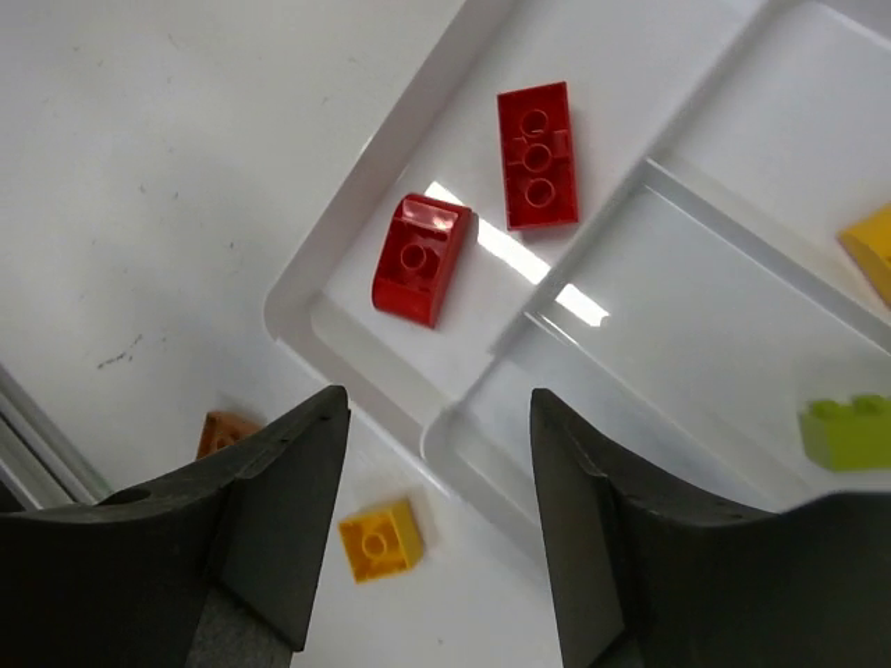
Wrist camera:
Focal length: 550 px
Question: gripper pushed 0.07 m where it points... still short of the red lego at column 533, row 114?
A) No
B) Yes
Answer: B

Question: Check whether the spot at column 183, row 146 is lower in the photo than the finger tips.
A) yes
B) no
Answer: B

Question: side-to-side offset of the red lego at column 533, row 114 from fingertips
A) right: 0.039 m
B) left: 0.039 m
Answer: A

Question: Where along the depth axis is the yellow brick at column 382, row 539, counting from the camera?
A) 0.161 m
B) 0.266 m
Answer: B

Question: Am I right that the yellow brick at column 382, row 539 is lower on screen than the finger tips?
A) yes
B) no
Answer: A

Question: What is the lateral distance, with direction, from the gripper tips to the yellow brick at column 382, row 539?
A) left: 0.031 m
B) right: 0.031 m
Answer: A

